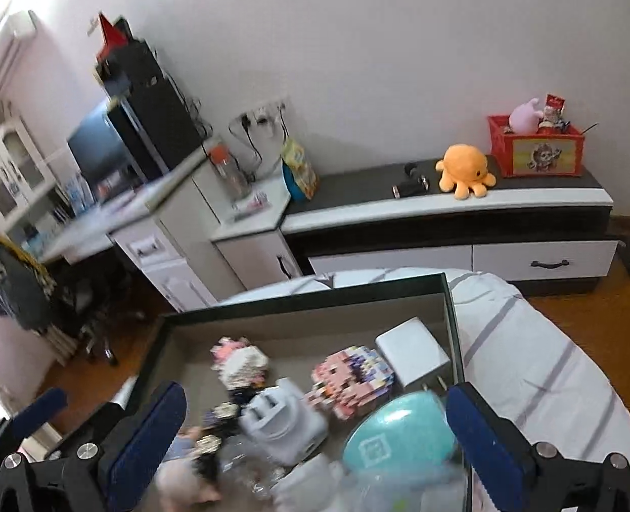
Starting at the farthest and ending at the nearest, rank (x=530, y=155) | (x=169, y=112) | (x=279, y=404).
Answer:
1. (x=169, y=112)
2. (x=530, y=155)
3. (x=279, y=404)

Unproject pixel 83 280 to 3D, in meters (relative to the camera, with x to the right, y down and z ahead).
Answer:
(-1.327, 0.091, 1.427)

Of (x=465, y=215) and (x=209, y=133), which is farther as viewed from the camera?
(x=209, y=133)

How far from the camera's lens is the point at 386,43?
90.2cm

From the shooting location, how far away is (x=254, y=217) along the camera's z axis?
117.2cm

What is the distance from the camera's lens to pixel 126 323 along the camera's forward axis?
1.790 m

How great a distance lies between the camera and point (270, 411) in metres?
0.178

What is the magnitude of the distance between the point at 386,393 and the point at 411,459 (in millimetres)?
58

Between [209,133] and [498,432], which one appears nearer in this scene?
[498,432]

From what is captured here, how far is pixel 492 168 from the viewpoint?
95.9cm

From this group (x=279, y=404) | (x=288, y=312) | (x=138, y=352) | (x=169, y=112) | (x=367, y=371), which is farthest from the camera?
(x=138, y=352)

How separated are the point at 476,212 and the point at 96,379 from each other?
2.134 metres

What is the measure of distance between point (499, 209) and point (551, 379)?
2.593ft

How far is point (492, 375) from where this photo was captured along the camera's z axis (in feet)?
0.630

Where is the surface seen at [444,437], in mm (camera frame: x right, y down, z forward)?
(75, 101, 145)

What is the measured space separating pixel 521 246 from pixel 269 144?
1.048 metres

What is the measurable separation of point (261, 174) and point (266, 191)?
140 mm

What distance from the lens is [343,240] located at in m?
1.076

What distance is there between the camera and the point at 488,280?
0.270m

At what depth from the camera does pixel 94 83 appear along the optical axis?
1.151 m

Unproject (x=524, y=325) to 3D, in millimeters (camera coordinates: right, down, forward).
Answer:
(173, 51, 211)

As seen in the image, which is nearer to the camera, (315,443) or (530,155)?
(315,443)

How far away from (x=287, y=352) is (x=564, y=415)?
0.242 metres
